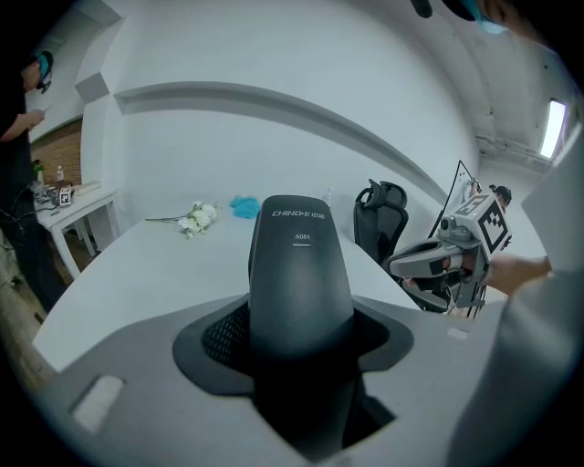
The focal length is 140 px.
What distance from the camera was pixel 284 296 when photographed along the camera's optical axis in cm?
7.5

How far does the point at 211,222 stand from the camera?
20.93 inches

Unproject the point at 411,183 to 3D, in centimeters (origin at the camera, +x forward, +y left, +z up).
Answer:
(138.4, -147.5, 59.7)

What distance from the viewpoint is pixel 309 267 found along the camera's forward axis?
3.37 inches

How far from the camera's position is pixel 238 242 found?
1.511 ft

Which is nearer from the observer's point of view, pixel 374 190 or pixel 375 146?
pixel 374 190

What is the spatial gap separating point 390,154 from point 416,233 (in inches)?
58.94

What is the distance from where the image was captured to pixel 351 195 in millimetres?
1224

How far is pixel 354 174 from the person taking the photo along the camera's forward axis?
1145 millimetres

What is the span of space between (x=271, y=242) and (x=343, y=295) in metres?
0.060

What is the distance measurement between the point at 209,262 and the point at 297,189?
2.858 feet

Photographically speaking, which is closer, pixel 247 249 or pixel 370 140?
pixel 247 249

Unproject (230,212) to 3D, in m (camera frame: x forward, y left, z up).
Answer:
(0.662, 0.325, 0.092)

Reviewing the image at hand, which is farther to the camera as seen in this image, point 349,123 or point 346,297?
point 349,123

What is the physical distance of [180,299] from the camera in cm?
21.9

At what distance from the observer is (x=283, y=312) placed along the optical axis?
0.070 metres

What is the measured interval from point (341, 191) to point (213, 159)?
3.480ft

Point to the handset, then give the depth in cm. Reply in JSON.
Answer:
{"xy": [301, 275], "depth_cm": 8.3}
